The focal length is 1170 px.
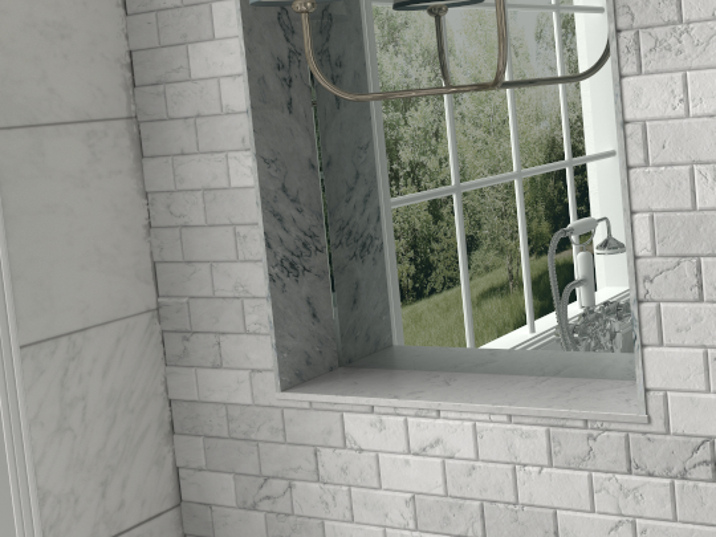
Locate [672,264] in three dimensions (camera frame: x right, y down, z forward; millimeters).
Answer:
(458, -5, 1685)

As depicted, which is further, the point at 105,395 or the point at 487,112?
the point at 105,395

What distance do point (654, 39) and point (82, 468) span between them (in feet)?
4.07

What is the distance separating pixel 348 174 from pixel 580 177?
475 mm

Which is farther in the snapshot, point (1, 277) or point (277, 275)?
point (277, 275)

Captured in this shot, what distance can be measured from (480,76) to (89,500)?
1.02 metres

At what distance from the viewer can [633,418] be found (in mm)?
1760

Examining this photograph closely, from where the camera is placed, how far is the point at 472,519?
1962 mm

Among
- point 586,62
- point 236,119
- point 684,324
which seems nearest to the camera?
point 684,324

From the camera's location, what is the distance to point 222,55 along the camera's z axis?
2.10m

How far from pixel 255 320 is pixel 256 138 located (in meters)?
0.33

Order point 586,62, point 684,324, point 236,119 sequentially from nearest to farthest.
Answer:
point 684,324 → point 586,62 → point 236,119

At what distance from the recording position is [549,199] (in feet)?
6.50

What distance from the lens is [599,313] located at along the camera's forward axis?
196 cm

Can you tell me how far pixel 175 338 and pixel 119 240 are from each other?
22cm

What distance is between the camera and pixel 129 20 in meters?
2.21

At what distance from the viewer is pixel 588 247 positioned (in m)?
1.96

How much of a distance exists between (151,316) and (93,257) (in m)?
0.18

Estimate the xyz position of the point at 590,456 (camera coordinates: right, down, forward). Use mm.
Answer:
(360, 291, 1817)

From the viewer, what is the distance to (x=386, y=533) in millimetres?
2072

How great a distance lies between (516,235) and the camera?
2.03 m

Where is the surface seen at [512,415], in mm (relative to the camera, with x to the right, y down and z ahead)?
(248, 235, 1885)

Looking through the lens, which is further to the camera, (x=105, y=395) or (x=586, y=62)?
(x=105, y=395)
